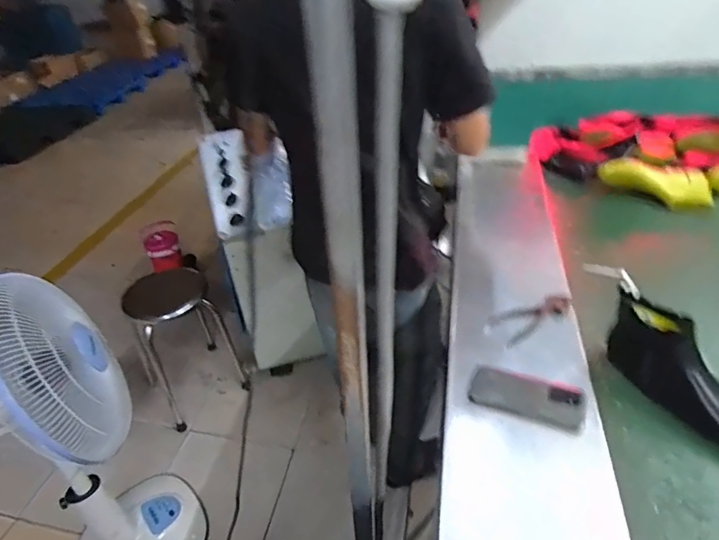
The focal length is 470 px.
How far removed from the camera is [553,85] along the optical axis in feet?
5.298

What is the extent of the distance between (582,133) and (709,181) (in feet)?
1.226

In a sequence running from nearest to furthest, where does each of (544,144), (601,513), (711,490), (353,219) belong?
(353,219)
(601,513)
(711,490)
(544,144)

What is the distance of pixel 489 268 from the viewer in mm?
1088

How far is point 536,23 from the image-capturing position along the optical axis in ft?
4.933

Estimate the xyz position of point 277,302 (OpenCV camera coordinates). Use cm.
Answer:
(-29.9, 11.5, 166.7)

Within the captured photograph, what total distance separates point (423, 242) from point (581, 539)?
58.5cm

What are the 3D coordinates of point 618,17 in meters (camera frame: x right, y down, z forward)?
(0.756, -0.743, 1.441)

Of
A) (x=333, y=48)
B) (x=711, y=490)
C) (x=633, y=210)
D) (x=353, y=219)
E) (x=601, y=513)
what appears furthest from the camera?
(x=633, y=210)

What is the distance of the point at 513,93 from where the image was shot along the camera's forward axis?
1658mm

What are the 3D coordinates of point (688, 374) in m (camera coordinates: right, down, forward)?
(0.501, 0.159, 0.754)

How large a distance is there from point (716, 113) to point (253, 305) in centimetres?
156.1

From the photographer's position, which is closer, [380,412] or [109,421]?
[380,412]

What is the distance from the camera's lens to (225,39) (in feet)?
5.361

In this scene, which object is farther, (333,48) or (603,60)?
(603,60)

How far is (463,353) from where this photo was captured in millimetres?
874

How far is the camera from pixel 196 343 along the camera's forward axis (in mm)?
2186

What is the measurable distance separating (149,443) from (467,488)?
53.53 inches

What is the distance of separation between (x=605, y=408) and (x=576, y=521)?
8.96 inches

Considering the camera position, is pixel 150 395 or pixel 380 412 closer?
pixel 380 412

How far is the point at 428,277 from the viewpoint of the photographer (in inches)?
42.15

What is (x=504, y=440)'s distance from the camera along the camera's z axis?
72.1 centimetres

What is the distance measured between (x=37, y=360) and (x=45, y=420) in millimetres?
141
